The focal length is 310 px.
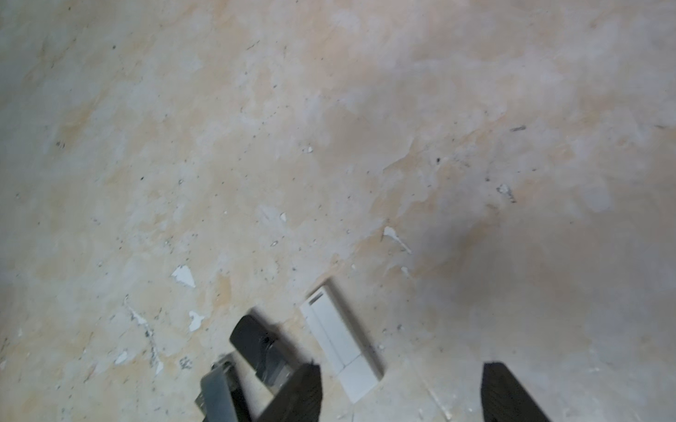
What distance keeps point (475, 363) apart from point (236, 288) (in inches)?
5.74

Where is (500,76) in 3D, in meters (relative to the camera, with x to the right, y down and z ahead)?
(0.094, -0.073, 0.167)

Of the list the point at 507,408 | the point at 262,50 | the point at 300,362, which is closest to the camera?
the point at 507,408

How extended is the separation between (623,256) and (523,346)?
0.204 ft

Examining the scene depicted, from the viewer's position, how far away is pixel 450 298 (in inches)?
6.16

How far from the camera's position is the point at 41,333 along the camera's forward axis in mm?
262

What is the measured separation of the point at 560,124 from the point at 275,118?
0.176 m

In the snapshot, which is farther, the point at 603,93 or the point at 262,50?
the point at 262,50

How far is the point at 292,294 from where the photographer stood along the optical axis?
0.192 m

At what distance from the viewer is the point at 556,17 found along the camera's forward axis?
0.161m

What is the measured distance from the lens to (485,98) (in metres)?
0.168

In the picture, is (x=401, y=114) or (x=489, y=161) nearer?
(x=489, y=161)

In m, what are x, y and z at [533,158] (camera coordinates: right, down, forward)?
(0.104, -0.026, 0.152)

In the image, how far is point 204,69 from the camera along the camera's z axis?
0.840 feet

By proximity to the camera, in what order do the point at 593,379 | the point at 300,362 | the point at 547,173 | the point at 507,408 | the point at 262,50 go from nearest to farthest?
1. the point at 507,408
2. the point at 593,379
3. the point at 547,173
4. the point at 300,362
5. the point at 262,50

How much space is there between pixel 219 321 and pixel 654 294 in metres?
0.233

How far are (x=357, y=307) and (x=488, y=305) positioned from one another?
0.070 meters

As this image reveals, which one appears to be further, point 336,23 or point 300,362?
point 336,23

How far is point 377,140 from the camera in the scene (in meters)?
0.189

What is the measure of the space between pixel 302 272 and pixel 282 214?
0.037 meters

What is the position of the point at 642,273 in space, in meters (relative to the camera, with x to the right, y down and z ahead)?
(0.141, 0.027, 0.125)

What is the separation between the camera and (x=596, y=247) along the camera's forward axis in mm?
134

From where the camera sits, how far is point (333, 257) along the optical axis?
0.186m
